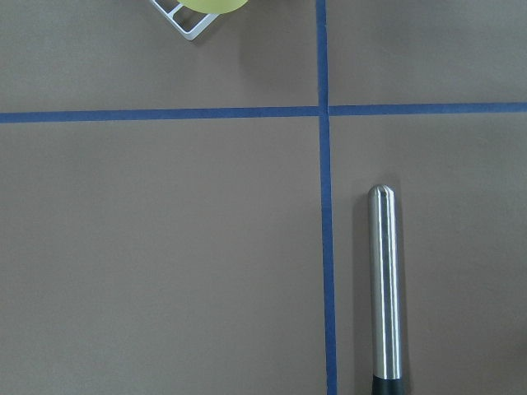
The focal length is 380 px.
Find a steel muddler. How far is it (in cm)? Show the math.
Pixel: (384, 289)
Edges: (371, 290), (399, 289)
Span in pixels = √((399 - 371)² + (290 - 289)²) = 28 px
Actual span ≈ 2.5 cm
Distance from the camera = focal length · actual span / span in pixels = 380 · 2.5 / 28 = 33.9 cm
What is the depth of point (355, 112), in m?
0.372
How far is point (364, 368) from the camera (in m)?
0.361
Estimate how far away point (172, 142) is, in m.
0.370
